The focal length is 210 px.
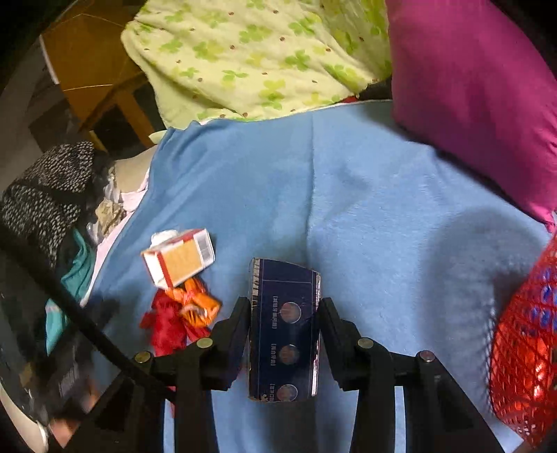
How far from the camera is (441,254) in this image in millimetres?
180

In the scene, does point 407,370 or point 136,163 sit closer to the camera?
point 407,370

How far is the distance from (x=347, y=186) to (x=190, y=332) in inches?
10.35

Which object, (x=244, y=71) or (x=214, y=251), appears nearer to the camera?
(x=214, y=251)

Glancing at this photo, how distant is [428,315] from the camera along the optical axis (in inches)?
6.07

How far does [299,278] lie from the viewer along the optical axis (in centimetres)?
11.9

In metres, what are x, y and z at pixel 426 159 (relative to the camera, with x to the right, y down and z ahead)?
(0.217, -0.130, 0.249)

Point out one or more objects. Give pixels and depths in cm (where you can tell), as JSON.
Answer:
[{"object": "red mesh basket", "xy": [522, 348]}, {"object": "dark blue flat pack", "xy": [284, 335], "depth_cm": 10.7}, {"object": "blue blanket", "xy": [366, 227], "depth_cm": 22.2}]

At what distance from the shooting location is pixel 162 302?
0.726ft

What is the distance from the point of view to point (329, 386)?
0.476 ft

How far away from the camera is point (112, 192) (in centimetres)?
60.4

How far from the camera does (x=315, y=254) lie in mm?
218

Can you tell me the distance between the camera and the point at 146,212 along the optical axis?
0.47 metres

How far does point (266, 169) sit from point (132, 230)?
36.2 centimetres

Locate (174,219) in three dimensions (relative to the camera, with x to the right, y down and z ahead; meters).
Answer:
(-0.209, -0.051, 0.380)

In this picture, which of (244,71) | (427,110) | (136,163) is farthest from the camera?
(136,163)

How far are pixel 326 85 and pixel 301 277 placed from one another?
72.7cm

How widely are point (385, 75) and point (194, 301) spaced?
79.7 cm
